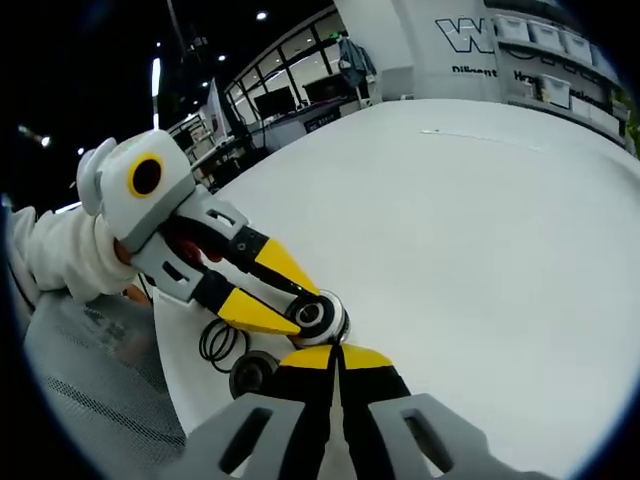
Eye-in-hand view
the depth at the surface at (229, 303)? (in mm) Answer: 112 mm
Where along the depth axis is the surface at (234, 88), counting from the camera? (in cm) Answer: 370.0 cm
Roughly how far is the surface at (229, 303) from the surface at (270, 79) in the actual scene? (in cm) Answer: 484.3 cm
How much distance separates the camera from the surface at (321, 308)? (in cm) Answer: 12.7 cm
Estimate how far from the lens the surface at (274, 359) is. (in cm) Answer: 11.5 cm
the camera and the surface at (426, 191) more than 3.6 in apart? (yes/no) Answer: Yes
